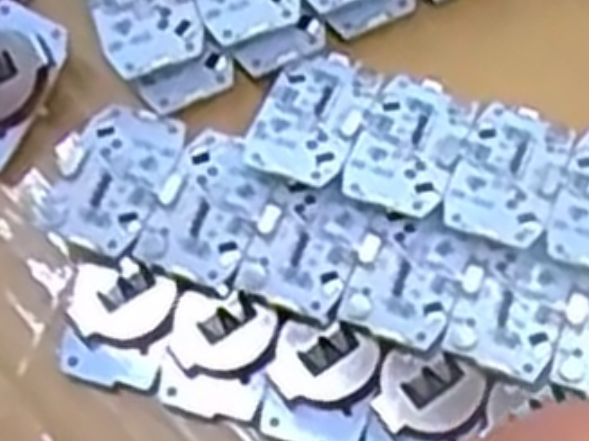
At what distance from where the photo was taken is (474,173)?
239 millimetres

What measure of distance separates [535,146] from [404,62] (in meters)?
0.03

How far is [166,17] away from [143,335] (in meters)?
0.06

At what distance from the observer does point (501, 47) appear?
25.3 cm

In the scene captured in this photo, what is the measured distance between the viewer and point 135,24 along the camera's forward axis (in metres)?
0.25

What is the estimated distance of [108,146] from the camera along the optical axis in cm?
25.0

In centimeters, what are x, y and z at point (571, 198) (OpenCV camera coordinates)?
(4.8, -0.4, 23.6)

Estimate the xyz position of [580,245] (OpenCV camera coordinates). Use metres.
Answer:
(0.048, 0.004, 0.231)

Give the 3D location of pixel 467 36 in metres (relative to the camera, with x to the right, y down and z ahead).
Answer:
(0.032, -0.034, 0.255)

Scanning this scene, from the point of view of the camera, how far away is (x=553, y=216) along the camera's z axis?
23.4 centimetres

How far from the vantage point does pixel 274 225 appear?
9.48 inches

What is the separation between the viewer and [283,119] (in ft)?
0.81

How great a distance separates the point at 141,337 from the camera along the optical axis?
241 mm

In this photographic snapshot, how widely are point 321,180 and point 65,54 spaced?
54 millimetres

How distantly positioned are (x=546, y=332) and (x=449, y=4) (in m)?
0.07

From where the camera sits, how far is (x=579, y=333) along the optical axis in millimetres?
228
